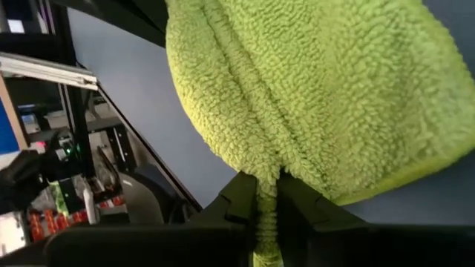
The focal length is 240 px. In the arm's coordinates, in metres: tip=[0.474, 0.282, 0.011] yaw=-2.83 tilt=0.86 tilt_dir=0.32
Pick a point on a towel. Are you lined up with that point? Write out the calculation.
Towel: pixel (300, 119)
Going straight down, the gripper lands at: (297, 157)
Offset right in the picture ~ 0.009 m
Offset up in the picture ~ 0.027 m
Picture right, in the arm's axes = (cos(yaw), sin(yaw)) = (cos(-2.83), sin(-2.83)) = (-0.952, -0.307)
Picture up, in the arm's axes = (-sin(yaw), cos(yaw)) = (0.307, -0.952)
Move = offset right * picture right + offset up * picture up = 0.009 * (-0.952, -0.307) + 0.027 * (0.307, -0.952) = (0.000, -0.028) m
New position = tip + move = (0.474, 0.282) + (0.000, -0.028) = (0.474, 0.254) m
Distance to move = sqrt(0.000**2 + (-0.028)**2) = 0.028 m
Lined up (within 0.02 m)? 0.028 >= 0.02, so no
